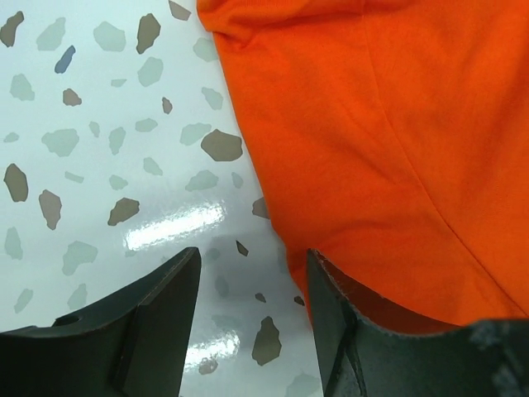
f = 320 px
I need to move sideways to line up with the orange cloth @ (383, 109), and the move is 6.2 cm right.
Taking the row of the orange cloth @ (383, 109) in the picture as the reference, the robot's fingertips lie below it.
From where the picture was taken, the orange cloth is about 15.2 cm away.
